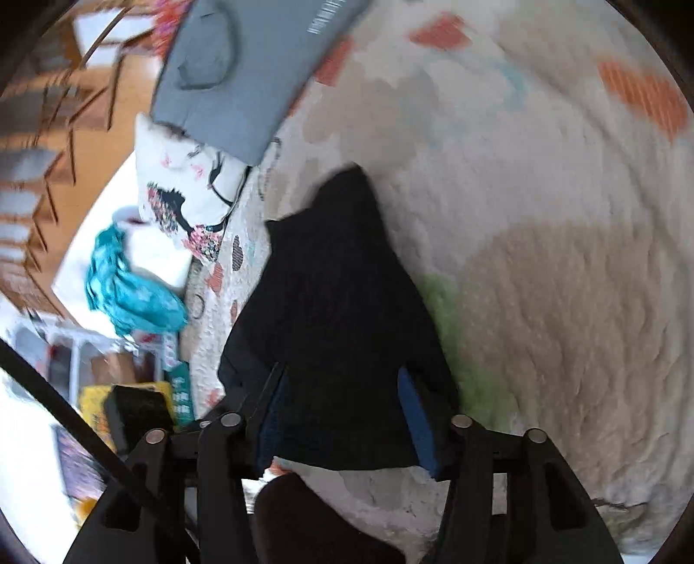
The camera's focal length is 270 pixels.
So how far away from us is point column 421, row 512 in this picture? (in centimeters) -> 12.6 cm
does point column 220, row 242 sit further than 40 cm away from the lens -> yes
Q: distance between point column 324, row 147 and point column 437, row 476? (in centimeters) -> 28.5 cm
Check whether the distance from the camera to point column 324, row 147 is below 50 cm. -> yes
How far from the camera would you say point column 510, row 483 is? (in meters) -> 0.057 m
